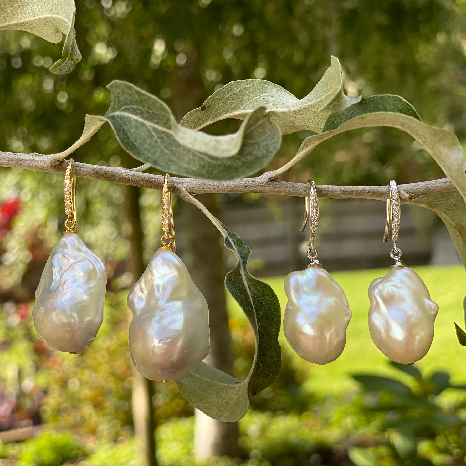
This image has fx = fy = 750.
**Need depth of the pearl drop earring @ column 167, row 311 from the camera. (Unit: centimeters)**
Approximately 14.7 centimeters.

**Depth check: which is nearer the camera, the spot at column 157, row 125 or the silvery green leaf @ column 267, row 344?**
The spot at column 157, row 125 is closer to the camera.

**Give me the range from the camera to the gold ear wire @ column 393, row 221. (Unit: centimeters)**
Around 16.1 centimeters.

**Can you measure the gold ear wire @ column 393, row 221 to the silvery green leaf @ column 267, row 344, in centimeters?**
Just about 3.8 centimeters.

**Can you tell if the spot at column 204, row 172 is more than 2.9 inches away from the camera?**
Yes.

